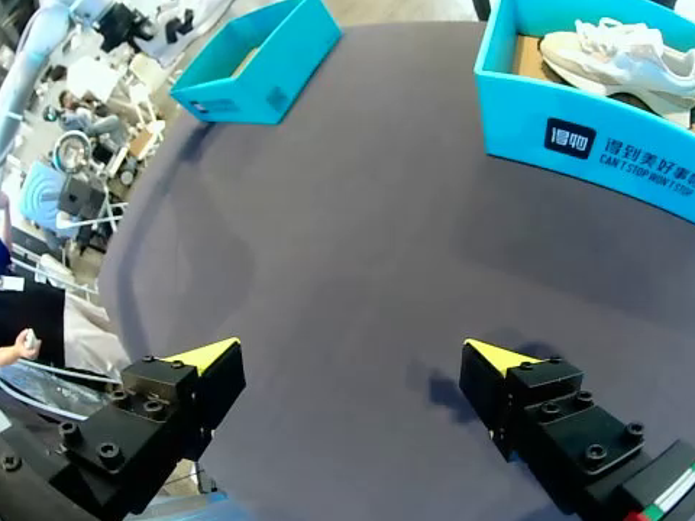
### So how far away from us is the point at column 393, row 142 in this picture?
427 mm

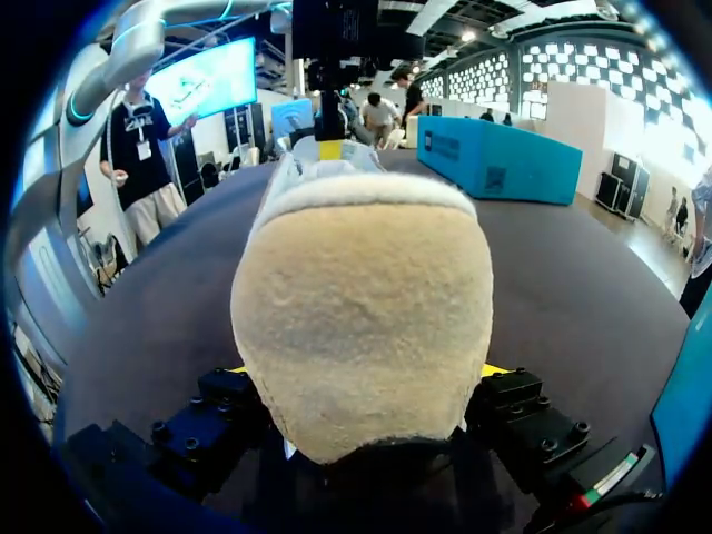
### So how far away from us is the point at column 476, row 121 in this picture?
298 mm

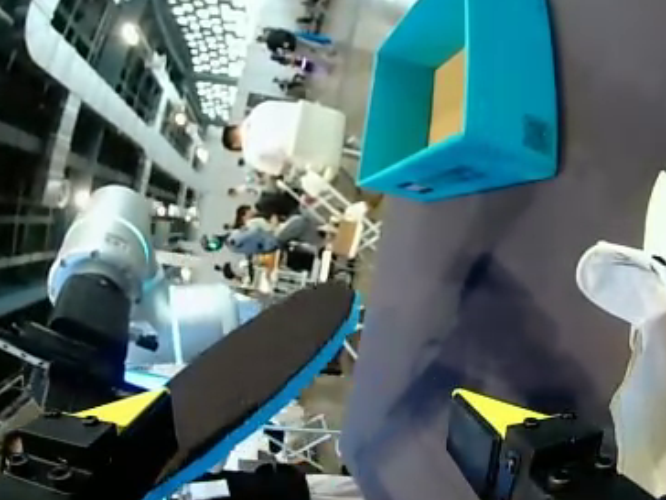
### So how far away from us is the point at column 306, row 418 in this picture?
3971 mm

